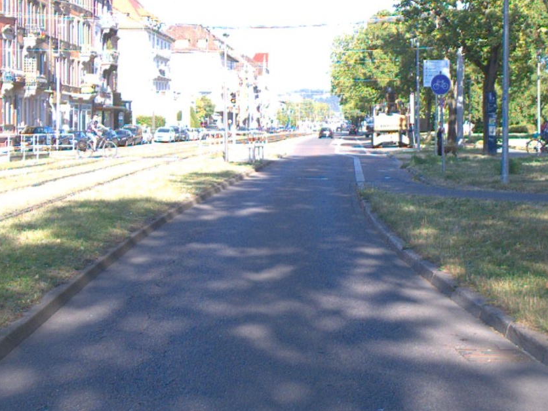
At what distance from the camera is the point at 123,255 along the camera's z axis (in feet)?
42.0

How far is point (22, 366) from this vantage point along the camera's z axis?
694 cm

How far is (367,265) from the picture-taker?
12.6m

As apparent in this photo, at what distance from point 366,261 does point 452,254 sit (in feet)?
3.78

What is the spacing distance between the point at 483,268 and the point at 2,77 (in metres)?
68.9

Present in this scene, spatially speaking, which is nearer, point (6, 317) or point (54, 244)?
point (6, 317)

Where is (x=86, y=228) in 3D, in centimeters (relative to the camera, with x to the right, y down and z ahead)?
(-241, 28, 1365)

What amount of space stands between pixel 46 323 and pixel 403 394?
3.22m

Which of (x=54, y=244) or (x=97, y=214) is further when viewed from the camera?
(x=97, y=214)

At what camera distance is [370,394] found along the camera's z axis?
6.40 metres

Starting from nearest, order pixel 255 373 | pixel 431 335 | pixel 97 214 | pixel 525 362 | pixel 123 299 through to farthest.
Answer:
pixel 255 373
pixel 525 362
pixel 431 335
pixel 123 299
pixel 97 214

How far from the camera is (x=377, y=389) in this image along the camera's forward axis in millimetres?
6492

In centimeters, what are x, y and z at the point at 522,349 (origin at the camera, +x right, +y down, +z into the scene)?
(183, 100, 792)

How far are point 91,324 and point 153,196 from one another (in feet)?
37.5

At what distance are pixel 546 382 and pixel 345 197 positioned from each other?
16955 mm

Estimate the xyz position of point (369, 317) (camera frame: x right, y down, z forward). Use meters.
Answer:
(0.80, 0.89, 8.99)

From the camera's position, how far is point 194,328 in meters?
8.47

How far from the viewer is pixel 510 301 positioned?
9.01m

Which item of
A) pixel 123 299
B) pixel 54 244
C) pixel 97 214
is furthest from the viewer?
pixel 97 214

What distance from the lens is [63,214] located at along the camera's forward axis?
15.4 metres

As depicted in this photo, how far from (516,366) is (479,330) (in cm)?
126

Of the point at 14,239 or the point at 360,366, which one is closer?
the point at 360,366

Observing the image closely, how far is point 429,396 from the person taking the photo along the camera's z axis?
6.30 m
